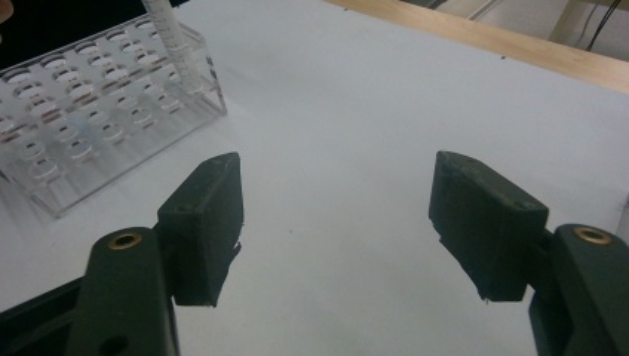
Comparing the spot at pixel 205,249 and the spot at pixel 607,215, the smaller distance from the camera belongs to the spot at pixel 205,249.
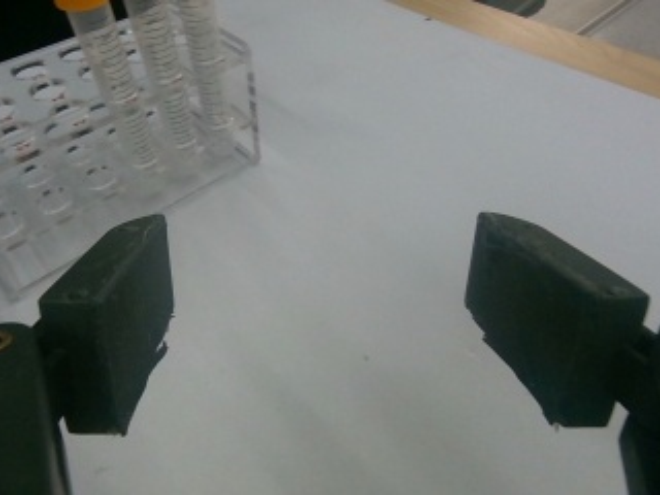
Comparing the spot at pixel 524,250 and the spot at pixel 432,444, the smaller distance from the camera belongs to the spot at pixel 524,250.
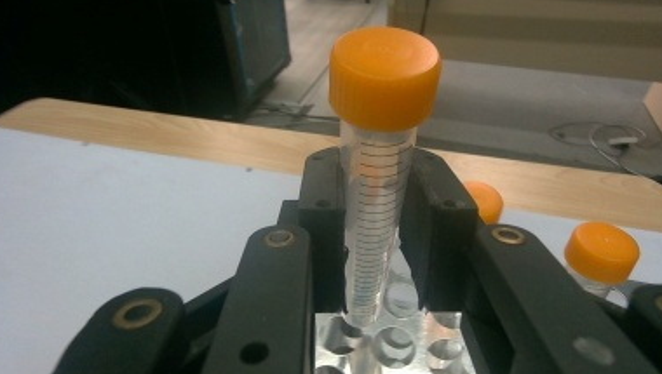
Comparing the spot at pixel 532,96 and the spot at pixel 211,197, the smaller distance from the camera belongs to the spot at pixel 211,197.
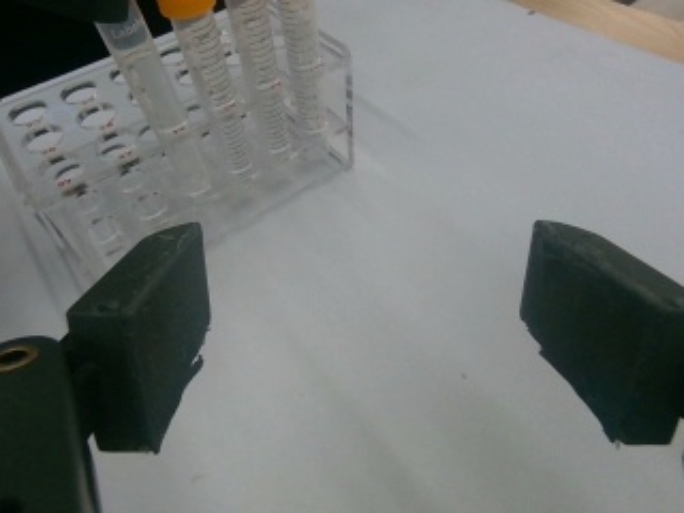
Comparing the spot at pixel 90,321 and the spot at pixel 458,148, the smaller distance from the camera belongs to the spot at pixel 90,321.
